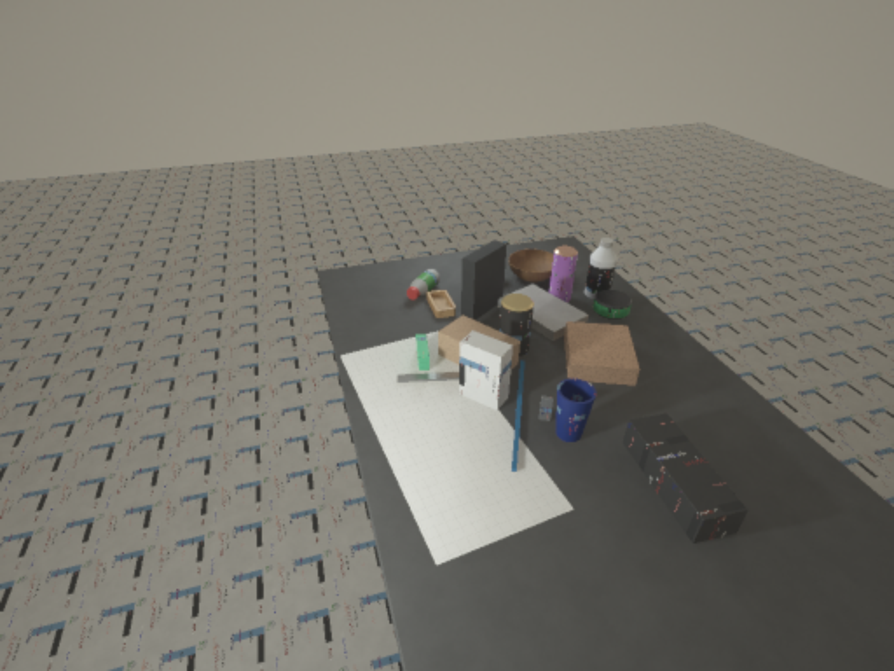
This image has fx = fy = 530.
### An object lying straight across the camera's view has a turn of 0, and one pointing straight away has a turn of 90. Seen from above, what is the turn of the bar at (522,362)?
81°.

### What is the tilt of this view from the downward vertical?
55°.

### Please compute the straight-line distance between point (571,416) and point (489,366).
165 mm.

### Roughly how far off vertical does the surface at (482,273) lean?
0°.

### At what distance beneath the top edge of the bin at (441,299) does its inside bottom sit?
15 mm.

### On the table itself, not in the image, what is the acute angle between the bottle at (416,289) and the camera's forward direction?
29°.

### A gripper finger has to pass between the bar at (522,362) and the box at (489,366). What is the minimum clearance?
17 mm.

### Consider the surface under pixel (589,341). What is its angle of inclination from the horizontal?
0°.

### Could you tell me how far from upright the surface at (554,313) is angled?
90°.

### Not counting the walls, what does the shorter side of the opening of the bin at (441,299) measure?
37 mm.

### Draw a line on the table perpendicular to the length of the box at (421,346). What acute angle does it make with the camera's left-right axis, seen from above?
7°.

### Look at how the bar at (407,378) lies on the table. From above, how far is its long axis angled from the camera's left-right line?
4°.

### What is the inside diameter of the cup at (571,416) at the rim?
55 mm.

